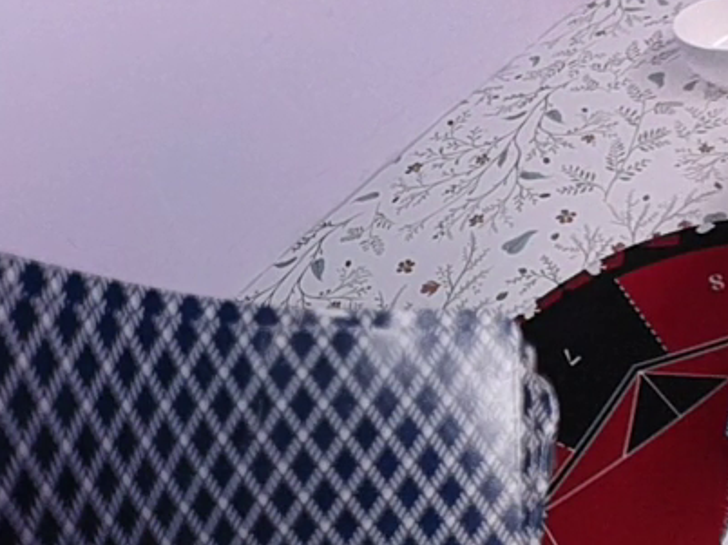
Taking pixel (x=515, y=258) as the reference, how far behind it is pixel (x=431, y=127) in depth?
about 0.193 m
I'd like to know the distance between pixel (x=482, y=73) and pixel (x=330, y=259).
about 0.303 m
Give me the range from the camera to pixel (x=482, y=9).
about 0.665 m
